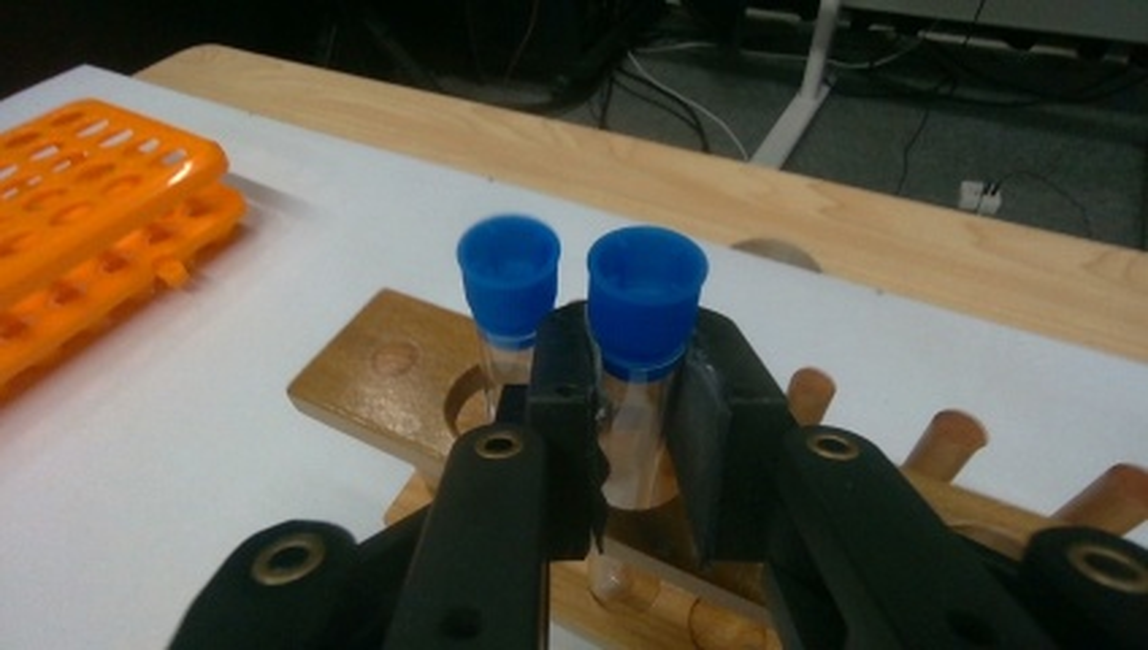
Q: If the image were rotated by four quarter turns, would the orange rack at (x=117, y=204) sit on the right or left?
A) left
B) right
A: A)
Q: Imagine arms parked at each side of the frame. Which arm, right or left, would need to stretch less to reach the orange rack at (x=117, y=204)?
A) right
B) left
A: B)
